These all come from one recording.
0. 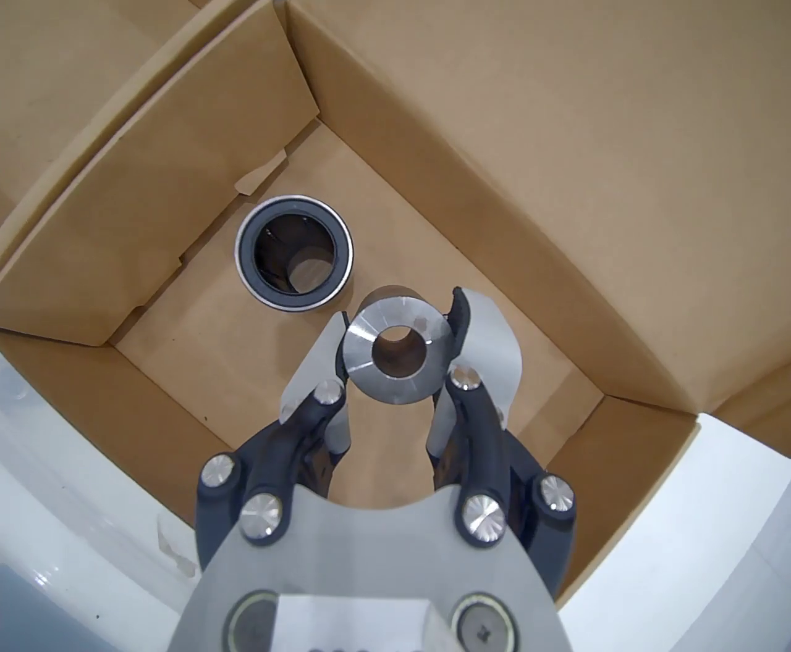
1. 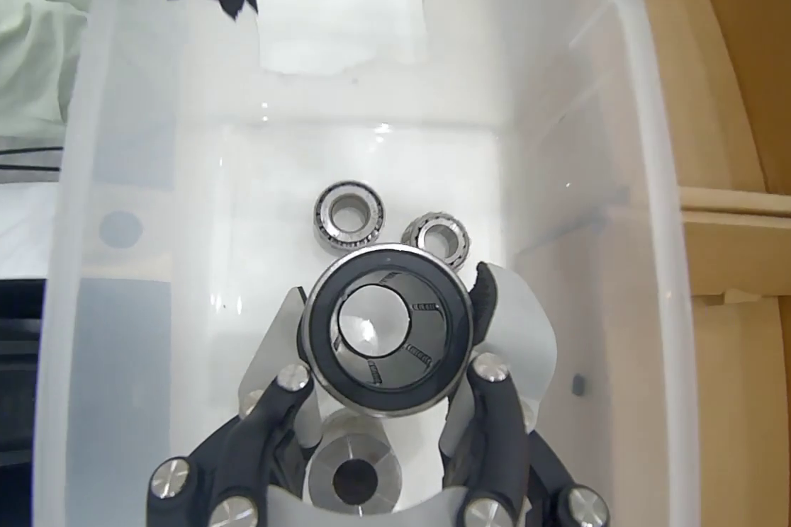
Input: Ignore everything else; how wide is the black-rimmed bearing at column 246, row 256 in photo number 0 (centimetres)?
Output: 5.0 cm
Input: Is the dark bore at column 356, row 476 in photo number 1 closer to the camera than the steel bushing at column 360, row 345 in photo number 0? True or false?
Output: False
